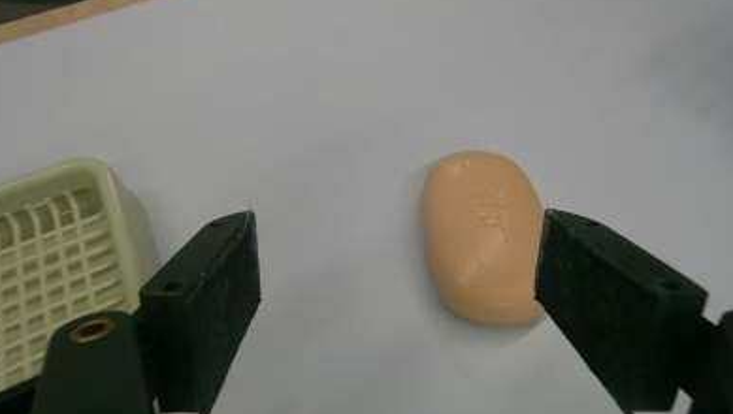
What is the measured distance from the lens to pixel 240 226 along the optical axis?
3.50 inches

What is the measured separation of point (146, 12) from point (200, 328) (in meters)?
0.336

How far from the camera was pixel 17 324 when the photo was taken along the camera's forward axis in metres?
0.162

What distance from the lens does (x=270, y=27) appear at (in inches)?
12.09

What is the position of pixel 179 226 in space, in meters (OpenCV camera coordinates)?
(-0.096, 0.010, 0.208)

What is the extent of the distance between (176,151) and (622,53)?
31.0 cm

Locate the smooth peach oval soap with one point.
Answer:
[481, 236]

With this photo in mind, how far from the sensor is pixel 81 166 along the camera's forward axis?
19.0cm

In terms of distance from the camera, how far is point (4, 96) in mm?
261

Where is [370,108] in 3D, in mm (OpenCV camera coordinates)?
(2, -62, 260)

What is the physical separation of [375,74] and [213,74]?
110 millimetres

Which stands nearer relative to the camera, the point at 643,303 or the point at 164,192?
the point at 643,303

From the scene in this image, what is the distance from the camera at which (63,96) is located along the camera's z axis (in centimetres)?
26.1

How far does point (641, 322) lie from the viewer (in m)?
0.069

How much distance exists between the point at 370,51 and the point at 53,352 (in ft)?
0.893

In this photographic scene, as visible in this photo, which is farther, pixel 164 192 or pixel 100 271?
pixel 164 192

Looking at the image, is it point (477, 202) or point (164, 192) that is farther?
point (164, 192)

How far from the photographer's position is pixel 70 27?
0.997 feet
